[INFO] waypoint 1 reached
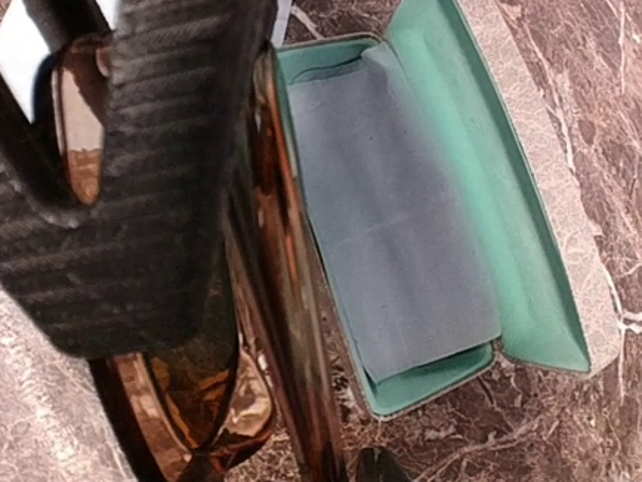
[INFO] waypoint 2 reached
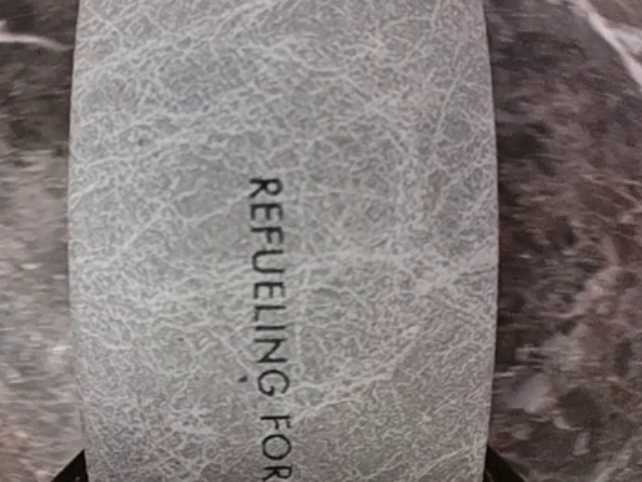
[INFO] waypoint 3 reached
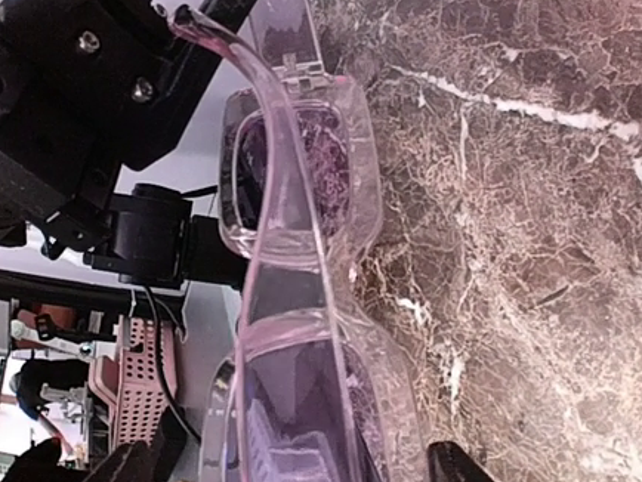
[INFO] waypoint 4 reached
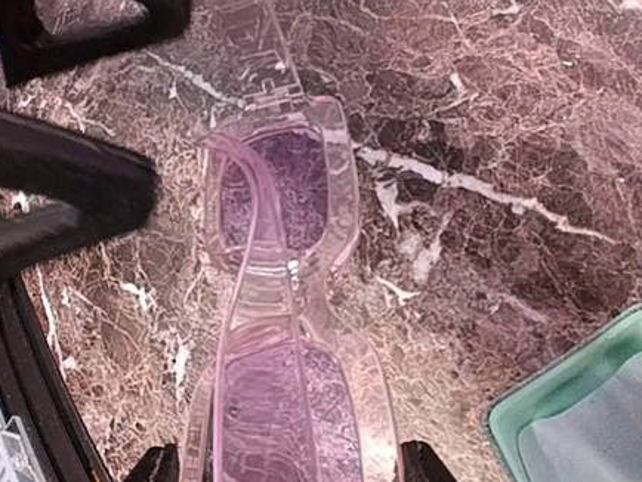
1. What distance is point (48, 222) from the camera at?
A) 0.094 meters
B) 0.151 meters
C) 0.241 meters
A
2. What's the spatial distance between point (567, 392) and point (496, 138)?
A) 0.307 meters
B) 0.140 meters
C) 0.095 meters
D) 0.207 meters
C
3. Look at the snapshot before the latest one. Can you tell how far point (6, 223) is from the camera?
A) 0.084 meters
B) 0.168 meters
B
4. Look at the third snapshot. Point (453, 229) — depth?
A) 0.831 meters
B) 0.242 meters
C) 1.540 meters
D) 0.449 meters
B
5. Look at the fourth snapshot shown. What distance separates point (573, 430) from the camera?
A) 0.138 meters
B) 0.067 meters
A
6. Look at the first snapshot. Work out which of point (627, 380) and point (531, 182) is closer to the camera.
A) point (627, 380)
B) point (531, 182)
B
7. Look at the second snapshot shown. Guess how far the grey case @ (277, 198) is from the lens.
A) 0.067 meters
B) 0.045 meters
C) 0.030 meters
A
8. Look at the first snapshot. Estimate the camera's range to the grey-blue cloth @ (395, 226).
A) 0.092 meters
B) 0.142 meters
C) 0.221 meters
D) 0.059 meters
C
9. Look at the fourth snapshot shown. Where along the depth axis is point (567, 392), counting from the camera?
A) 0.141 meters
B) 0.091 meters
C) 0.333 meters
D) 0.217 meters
A
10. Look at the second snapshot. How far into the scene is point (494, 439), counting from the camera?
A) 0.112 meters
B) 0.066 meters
A
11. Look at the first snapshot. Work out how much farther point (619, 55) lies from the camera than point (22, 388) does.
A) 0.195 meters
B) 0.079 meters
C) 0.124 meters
C
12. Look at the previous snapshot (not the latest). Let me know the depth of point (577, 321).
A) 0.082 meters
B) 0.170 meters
B
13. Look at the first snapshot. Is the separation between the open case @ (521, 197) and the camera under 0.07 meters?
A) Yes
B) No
B
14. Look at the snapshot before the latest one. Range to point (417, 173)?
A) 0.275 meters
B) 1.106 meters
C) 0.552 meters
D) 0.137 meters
A
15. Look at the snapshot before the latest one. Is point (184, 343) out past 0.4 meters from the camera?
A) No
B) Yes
B
